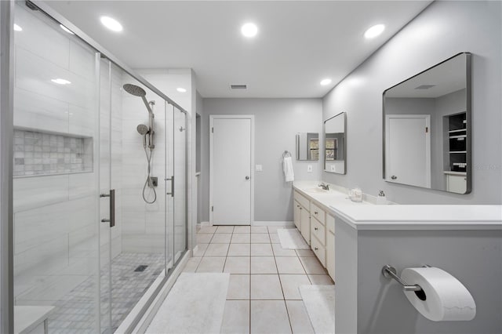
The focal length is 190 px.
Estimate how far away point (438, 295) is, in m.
0.597
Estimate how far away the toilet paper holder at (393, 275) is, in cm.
68.2
